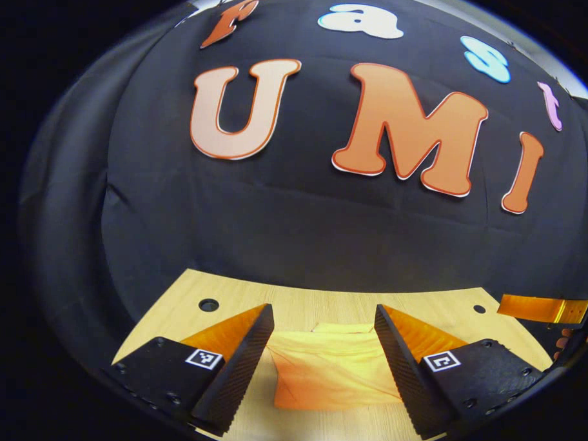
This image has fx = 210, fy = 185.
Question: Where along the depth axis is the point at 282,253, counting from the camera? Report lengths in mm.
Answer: 571mm

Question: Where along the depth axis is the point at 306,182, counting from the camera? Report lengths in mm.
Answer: 480mm

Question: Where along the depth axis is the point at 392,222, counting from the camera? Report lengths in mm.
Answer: 481mm

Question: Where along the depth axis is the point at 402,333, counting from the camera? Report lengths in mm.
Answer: 90mm

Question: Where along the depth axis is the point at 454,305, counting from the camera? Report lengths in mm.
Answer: 485mm

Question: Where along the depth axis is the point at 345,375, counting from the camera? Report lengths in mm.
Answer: 270mm

